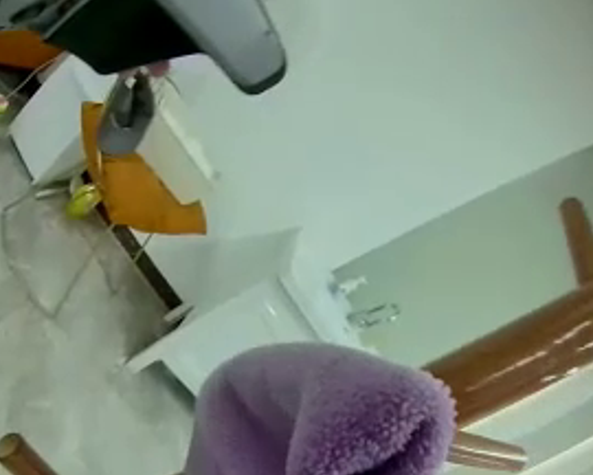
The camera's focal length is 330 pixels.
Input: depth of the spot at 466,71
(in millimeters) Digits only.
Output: 1326
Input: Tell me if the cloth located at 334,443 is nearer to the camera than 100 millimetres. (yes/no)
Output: yes
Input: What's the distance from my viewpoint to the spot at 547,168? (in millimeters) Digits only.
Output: 1426
